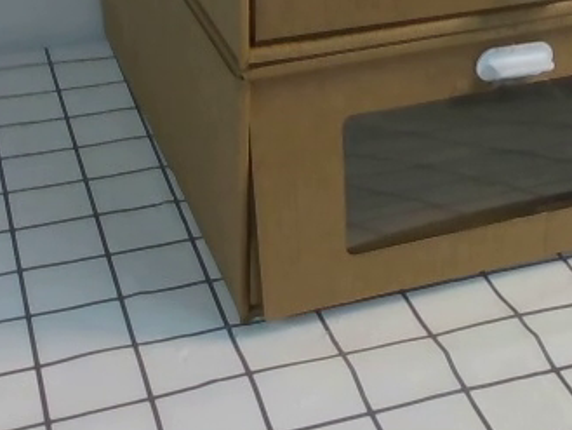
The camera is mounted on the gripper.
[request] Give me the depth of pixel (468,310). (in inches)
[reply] 21.1 in
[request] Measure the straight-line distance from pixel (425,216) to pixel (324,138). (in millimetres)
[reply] 77 mm
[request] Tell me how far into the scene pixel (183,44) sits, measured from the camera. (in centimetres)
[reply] 54.0 cm
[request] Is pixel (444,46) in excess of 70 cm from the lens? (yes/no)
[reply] no
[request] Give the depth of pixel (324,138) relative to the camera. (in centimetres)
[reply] 48.2 cm
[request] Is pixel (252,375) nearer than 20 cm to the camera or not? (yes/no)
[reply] no
